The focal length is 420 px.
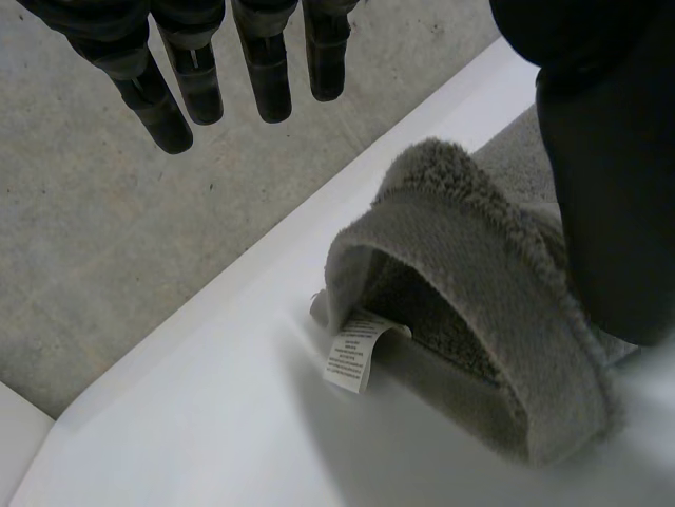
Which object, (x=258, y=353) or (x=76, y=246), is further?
(x=76, y=246)

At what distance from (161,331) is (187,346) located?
13.4cm

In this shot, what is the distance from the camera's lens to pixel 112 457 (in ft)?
1.09

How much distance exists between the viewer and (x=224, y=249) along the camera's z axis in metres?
0.59

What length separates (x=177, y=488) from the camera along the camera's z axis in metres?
0.25

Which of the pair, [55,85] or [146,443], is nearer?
[146,443]

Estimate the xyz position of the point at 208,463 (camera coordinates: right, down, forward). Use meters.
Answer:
(-0.079, 0.125, 0.249)

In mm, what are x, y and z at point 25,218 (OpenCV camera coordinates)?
(-383, -48, 502)

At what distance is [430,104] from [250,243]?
1.096 feet

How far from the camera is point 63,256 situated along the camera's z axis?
52.3 cm

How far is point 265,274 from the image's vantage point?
0.47 metres

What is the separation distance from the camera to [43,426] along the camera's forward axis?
0.51 m

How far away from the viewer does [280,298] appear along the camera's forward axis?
1.256ft

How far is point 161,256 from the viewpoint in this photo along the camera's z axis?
0.56 m

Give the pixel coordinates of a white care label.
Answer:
[357,355]

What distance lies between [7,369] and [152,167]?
0.32 m

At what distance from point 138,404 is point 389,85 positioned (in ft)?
1.77

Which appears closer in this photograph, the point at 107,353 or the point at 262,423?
the point at 262,423
